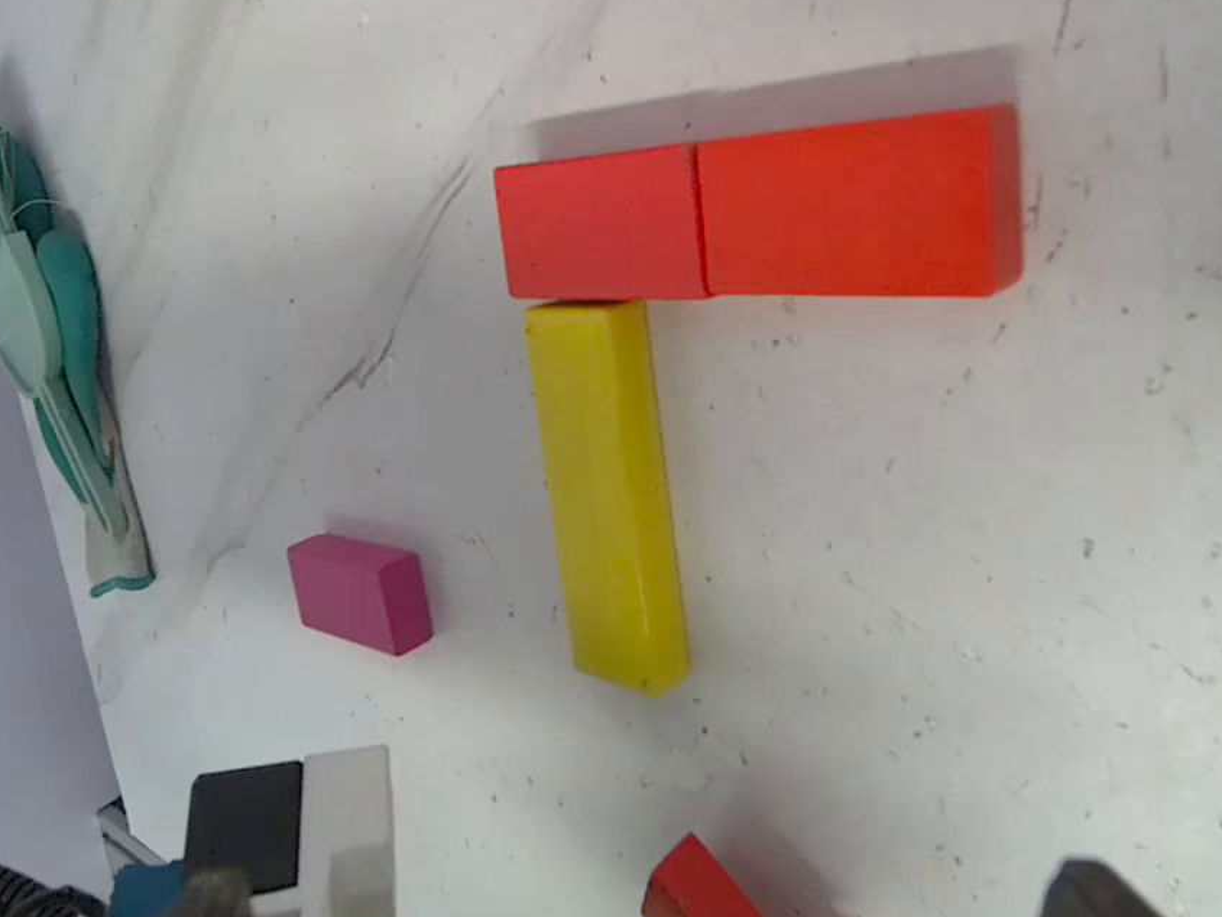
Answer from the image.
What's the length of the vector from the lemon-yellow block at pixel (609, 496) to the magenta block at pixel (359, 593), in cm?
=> approx. 12.9 cm
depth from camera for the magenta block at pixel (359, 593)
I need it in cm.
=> approx. 31.9 cm
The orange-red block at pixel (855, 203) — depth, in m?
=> approx. 0.173 m
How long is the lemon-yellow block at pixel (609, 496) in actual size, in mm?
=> approx. 90 mm
